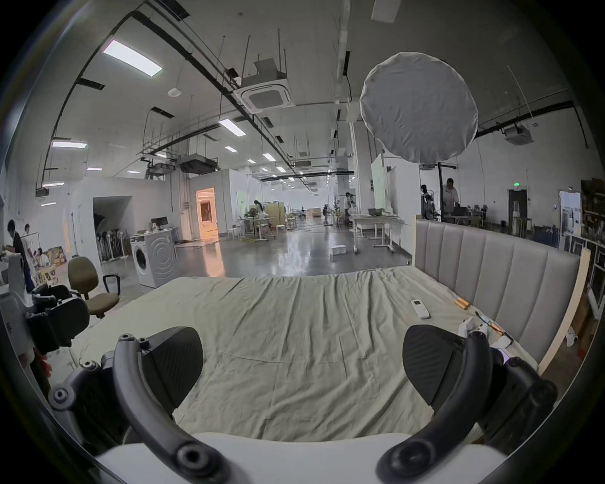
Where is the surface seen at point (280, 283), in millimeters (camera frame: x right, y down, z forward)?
(-143, 267, 1133)

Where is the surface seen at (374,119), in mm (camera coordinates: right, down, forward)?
(519, -888, 1037)

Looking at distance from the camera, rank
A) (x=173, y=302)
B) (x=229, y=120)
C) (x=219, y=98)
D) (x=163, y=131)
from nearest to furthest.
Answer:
(x=173, y=302)
(x=229, y=120)
(x=219, y=98)
(x=163, y=131)

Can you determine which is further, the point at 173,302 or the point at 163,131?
the point at 163,131

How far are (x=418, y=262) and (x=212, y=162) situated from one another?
8.001m

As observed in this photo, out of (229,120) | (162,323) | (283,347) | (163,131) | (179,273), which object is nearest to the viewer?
(283,347)

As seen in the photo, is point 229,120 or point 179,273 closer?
point 179,273

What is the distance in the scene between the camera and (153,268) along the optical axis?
2069mm

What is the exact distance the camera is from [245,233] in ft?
22.711

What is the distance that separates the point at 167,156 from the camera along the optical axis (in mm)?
5668

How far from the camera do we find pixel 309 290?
3.307ft

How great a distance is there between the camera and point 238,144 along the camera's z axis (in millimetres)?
7190

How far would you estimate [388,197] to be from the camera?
3804 mm

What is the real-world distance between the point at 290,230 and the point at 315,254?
359.3 centimetres

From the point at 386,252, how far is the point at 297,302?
116.87 inches

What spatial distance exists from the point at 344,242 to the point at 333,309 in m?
4.042

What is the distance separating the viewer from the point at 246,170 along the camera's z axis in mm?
7881

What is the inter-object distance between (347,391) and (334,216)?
25.118ft

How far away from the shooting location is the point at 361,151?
550.9cm

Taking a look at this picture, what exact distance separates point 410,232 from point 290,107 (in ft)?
20.821

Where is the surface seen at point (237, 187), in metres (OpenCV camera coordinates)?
(-2.913, -2.407, 7.378)

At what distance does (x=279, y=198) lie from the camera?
310.16 inches
